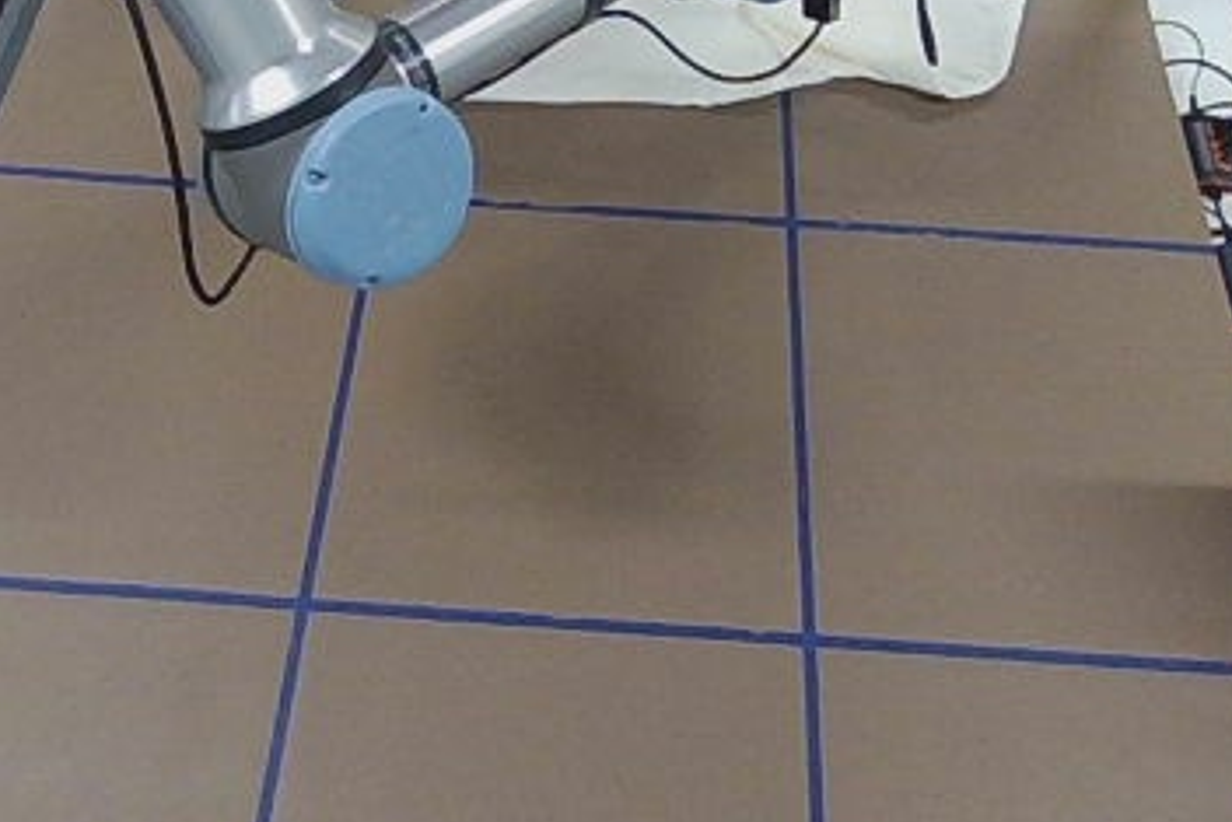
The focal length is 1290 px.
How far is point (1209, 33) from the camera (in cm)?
153.6
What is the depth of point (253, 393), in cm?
113.3
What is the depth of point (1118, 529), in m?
1.06
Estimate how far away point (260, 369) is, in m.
1.15
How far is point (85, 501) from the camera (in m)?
1.07
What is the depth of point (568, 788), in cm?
94.7
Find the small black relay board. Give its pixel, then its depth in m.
(1219, 145), 1.382 m
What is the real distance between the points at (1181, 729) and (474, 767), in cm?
53.1
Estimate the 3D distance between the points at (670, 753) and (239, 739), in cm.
32.1
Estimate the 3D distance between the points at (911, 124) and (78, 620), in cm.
89.9
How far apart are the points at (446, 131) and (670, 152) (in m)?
0.59
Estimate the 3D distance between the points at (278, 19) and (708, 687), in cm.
61.0
